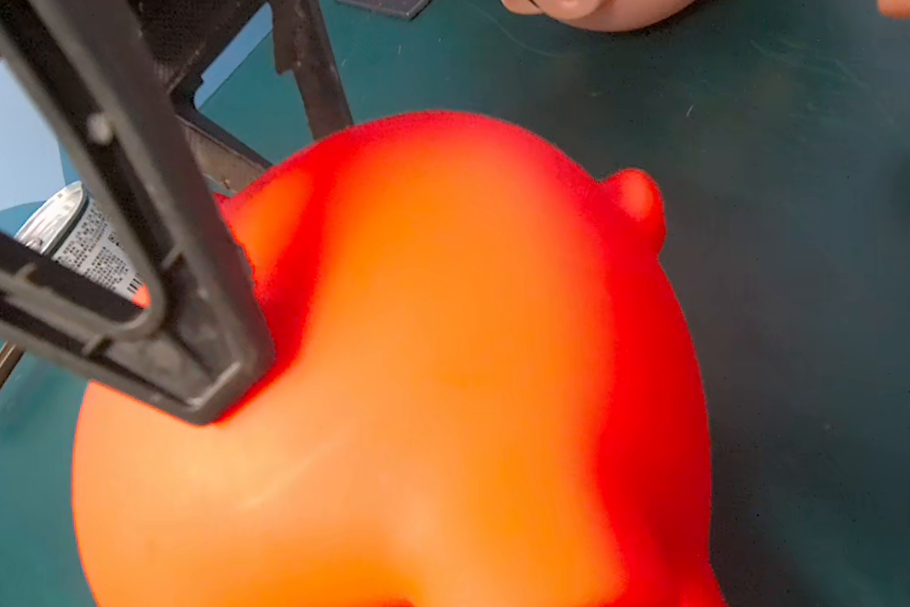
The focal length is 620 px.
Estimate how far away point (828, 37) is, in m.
0.19
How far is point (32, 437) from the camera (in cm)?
35.5
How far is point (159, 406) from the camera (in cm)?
8.3
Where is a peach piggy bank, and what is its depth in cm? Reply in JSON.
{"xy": [454, 470], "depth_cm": 7.4}
